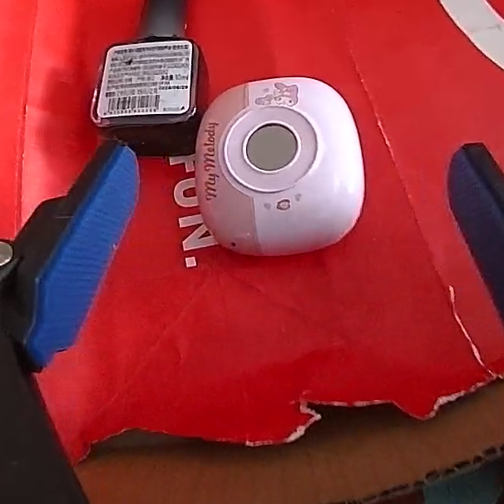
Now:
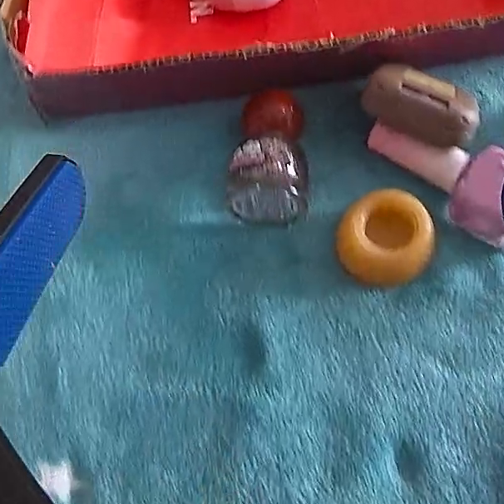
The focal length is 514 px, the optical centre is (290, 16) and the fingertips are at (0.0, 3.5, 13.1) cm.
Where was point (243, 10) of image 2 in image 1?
[281, 254]
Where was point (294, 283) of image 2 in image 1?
out of view
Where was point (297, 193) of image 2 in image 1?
out of view
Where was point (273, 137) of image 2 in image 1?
out of view
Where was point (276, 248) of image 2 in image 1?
out of view
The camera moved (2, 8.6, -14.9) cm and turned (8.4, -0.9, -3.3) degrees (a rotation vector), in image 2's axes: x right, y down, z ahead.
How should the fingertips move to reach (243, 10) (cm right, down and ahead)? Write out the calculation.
In image 1: (281, 254)
Lens distortion: noticeable, but triangulation still works here
Without the rotation = (281, 254) rotated by (-8.4, 0.9, 3.3) degrees = (272, 352)
Disparity in y = 352 - 10 = 342 px
Pixels from centre = 352 - 16 = 336 px
Depth = (focal length × move down - pixels from centre × move ahead) / disparity = (514 × 8.6 - 336 × (-14.9)) / 342 = (4420.4 - (-5006.4)) / 342 = 9426.8 / 342 = 27.6 cm
Right of the camera = (x - centre x) × depth / focal length = (243 - 290) × 27.6 / 514 = -2.5 cm
Down from the camera = (y - centre y) × depth / focal length = (10 - 16) × 27.6 / 514 = -0.3 cm
From the fingertips = (right, down, depth) - fingertips = (-2.5, -0.3, 27.6) - (0.0, 3.5, 13.1) = (-2.5, -3.8, 14.5) cm
Between the fingers? no
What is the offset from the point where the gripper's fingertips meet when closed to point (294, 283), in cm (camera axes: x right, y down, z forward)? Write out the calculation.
In image 1: out of view, so can't triangulate
Estimated depth ≈ 16.7 cm
Right of the camera ≈ 0.1 cm
Down from the camera ≈ 9.6 cm
From the fingertips = (right, down, depth) - fingertips = (0.1, 9.6, 16.7) - (0.0, 3.5, 13.1) = (0.1, 6.1, 3.6) cm
Between the fingers? no
